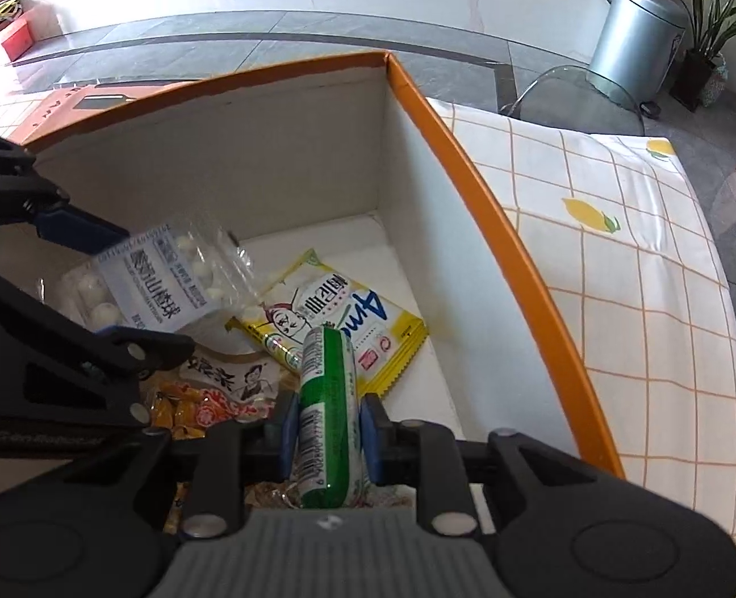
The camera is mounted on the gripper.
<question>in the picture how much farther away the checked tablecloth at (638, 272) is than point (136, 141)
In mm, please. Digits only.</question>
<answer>93</answer>
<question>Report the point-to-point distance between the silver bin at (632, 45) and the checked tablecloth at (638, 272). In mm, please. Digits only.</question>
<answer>1180</answer>
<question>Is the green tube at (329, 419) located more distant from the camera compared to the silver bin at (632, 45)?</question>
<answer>No</answer>
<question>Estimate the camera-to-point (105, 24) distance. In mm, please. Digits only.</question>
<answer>1331</answer>
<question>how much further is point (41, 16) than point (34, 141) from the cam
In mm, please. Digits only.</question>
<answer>1105</answer>
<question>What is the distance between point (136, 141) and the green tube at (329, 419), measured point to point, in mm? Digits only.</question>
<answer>152</answer>
